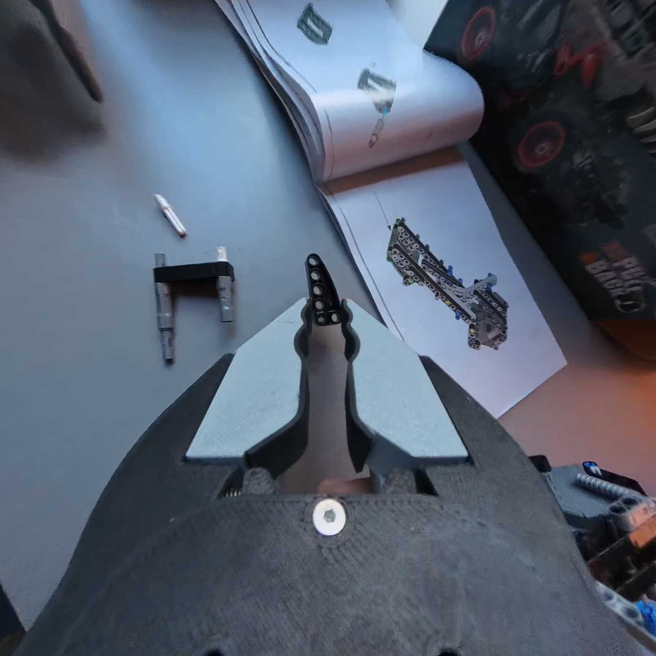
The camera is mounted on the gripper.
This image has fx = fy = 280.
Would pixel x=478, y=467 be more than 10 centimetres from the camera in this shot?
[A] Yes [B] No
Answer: B
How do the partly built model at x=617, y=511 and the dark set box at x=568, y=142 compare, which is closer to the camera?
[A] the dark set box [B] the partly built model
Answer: B
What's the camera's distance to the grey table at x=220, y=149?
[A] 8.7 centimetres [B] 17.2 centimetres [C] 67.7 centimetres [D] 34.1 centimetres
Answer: B
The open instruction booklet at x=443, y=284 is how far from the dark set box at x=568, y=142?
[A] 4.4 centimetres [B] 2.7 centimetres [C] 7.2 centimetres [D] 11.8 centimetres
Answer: D
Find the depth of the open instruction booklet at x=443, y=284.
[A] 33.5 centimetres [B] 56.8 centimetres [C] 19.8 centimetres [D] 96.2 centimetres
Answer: C
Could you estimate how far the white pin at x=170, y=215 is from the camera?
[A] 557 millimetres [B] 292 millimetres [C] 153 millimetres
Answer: C
